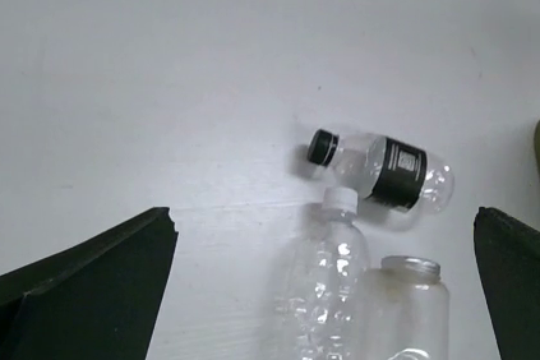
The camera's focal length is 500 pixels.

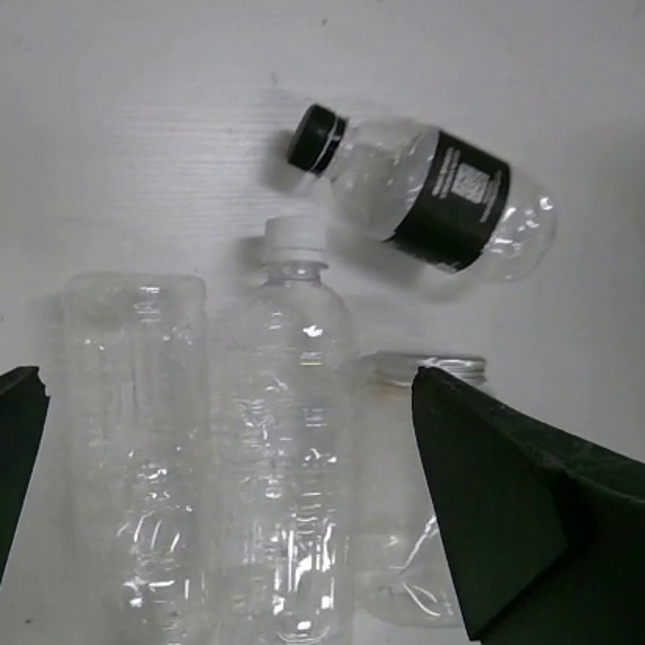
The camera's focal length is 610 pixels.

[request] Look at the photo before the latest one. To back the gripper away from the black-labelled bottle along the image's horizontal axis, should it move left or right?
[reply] Left.
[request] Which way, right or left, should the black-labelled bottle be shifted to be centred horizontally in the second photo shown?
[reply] Left.
